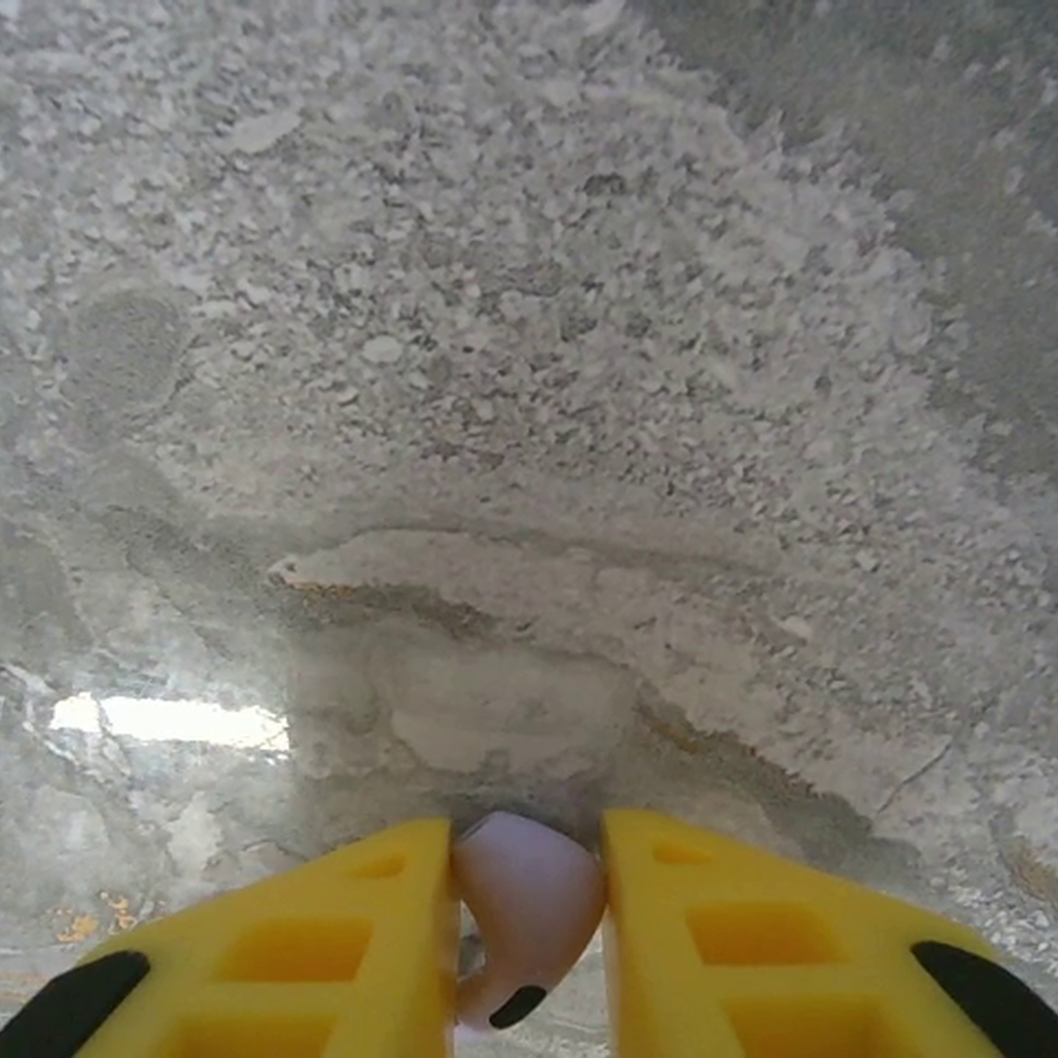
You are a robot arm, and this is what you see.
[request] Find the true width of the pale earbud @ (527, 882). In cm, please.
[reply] 1.2
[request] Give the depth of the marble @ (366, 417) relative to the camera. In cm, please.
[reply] 8.0
